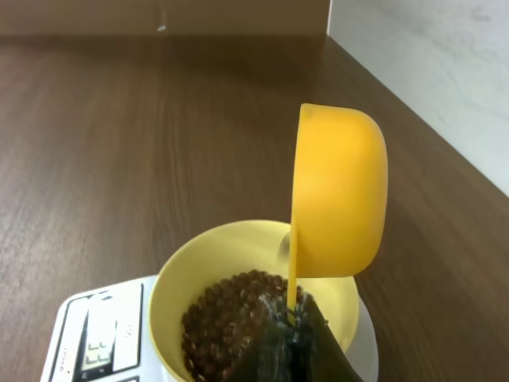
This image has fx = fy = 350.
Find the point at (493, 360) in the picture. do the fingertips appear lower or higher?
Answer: Higher
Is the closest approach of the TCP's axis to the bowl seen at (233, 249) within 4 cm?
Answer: No
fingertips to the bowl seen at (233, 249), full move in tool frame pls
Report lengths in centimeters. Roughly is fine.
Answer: Left 5 cm, down 7 cm, forward 13 cm
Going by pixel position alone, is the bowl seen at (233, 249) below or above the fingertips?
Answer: Above
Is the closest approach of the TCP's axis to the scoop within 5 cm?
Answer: Yes
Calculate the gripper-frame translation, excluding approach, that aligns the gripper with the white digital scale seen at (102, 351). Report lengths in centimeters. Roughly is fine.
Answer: Left 13 cm, down 12 cm
